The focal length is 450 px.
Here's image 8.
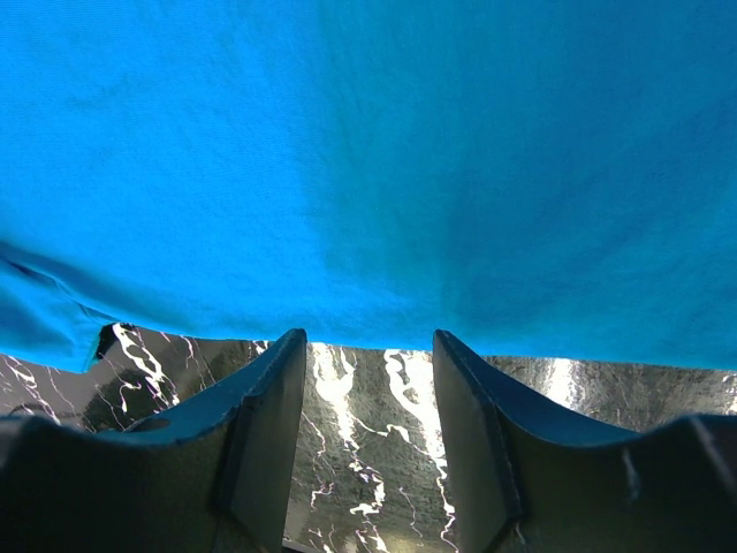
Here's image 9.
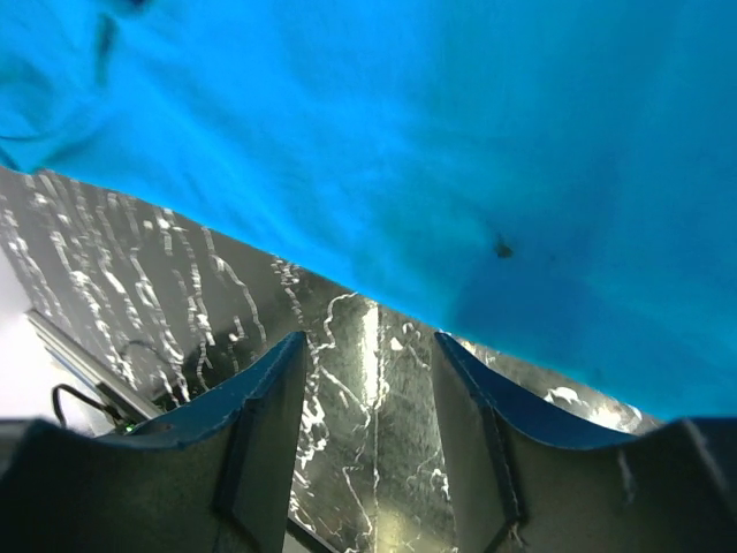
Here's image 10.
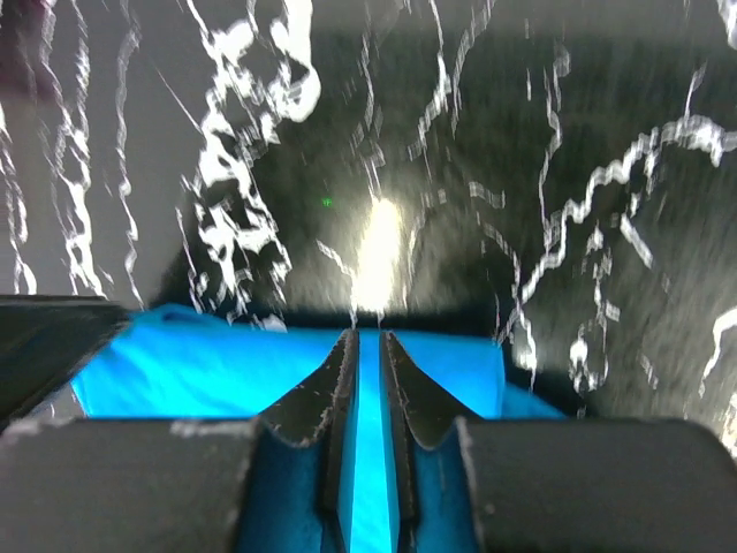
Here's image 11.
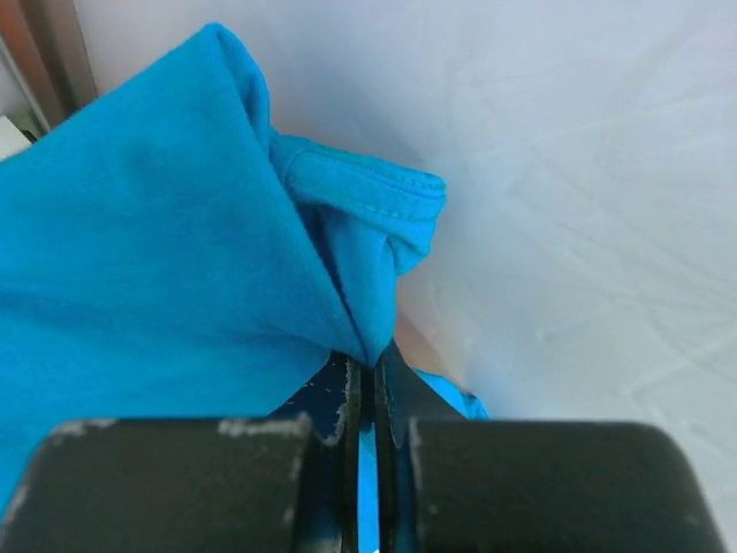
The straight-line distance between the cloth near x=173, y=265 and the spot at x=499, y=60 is 0.121 meters.
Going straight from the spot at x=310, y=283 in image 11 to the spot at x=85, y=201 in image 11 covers 0.084 meters.
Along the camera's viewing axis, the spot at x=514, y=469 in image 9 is 0.064 meters out.
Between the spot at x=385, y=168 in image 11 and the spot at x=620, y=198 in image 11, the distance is 0.055 meters.
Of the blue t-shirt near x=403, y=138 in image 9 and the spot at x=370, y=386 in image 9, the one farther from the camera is the spot at x=370, y=386 in image 9.
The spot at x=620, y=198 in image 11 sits 0.091 meters from the camera.
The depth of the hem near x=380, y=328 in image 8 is 0.175 meters.
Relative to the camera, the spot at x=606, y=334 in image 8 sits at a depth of 0.141 meters.
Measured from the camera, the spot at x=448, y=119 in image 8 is 0.124 meters away.
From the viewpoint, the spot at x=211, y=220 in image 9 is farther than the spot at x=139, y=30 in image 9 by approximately 0.034 meters.
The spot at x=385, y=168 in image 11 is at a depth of 0.118 meters.
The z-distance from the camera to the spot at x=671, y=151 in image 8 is 0.109 meters.
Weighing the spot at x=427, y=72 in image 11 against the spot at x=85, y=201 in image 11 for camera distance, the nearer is the spot at x=427, y=72 in image 11.
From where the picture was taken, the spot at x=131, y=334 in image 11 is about 0.166 meters away.
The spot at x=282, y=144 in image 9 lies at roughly 0.174 meters from the camera.
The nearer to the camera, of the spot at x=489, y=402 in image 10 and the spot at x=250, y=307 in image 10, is the spot at x=489, y=402 in image 10.
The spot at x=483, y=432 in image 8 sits 0.084 meters from the camera.
